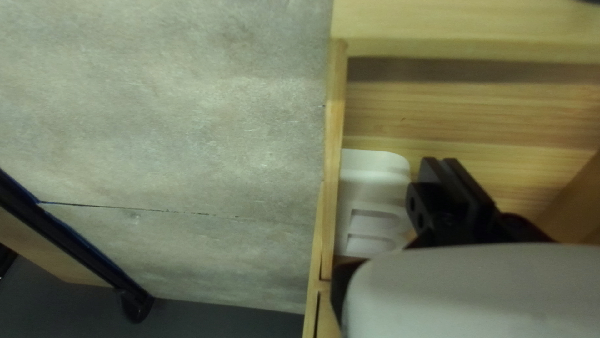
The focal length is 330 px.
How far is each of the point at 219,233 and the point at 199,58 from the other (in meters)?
0.217

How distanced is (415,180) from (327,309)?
9.8 cm

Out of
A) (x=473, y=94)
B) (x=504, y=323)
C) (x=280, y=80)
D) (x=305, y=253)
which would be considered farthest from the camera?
(x=305, y=253)

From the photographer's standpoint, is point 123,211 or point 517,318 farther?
point 123,211

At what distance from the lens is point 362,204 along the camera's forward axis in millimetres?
184

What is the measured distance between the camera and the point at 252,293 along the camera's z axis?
0.503m

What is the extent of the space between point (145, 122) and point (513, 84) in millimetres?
221

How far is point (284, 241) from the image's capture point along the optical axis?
0.351m

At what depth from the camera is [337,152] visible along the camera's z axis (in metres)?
0.123

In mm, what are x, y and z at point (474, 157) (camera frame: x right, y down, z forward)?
(104, -8, 201)

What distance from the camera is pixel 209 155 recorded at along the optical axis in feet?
0.825

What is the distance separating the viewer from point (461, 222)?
0.115 meters

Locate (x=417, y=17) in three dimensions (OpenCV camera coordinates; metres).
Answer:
(0.032, -0.042, 0.093)

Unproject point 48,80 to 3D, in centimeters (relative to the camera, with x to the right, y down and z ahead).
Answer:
(-15.8, -5.7, 21.1)

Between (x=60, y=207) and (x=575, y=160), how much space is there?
43.8cm

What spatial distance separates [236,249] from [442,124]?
27.4 centimetres

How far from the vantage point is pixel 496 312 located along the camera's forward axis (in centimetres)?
6.5

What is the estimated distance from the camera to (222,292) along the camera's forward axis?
522 mm

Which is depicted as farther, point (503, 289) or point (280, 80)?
point (280, 80)

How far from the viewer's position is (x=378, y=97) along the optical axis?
0.580 feet

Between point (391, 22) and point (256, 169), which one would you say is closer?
point (391, 22)

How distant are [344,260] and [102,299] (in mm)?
572

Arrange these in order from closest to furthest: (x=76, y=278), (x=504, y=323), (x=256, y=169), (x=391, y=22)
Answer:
(x=504, y=323)
(x=391, y=22)
(x=256, y=169)
(x=76, y=278)
